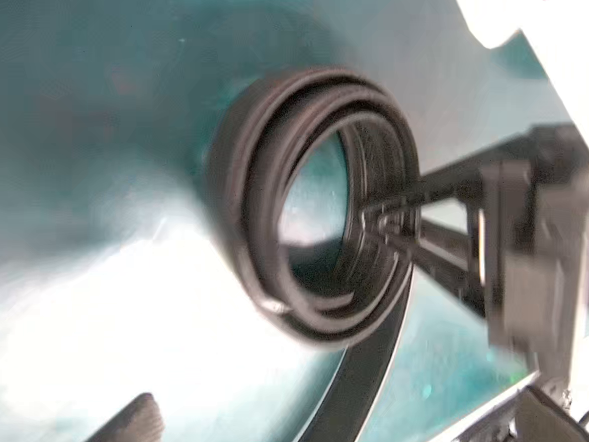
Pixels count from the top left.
How far are the tips of the gripper jaws from the coiled black belt near (264, 206)? Round it.
Approximately 7 centimetres.
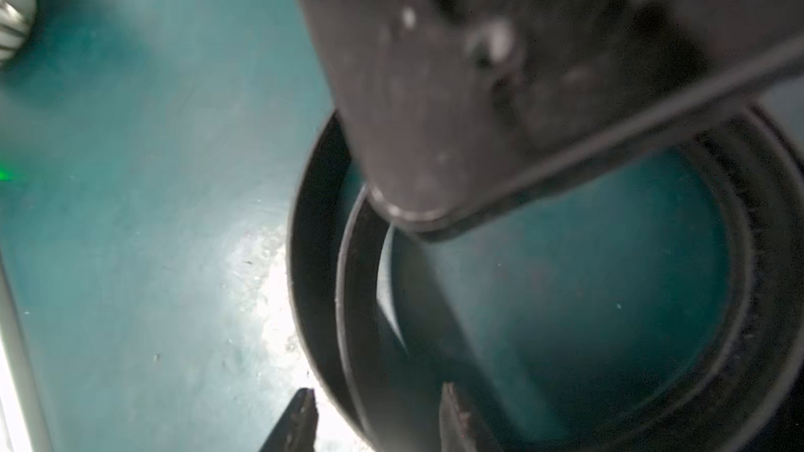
How far are the tips of the gripper jaws from the half-rolled belt near (772, 318)? Round it.
Approximately 13 centimetres.
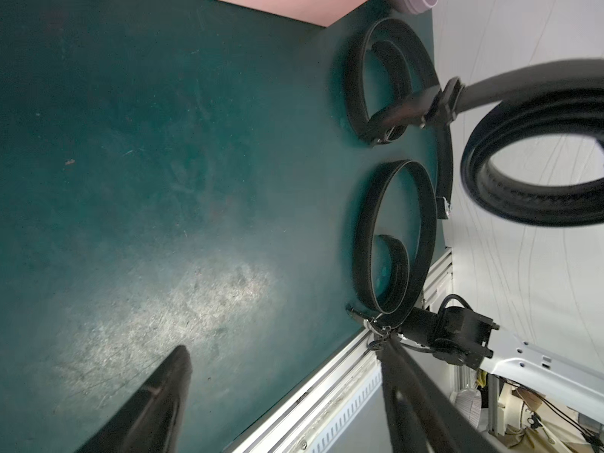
How far are the tips of the gripper jaws from the coiled belt near (546, 211)? Round it.
Approximately 25 centimetres.
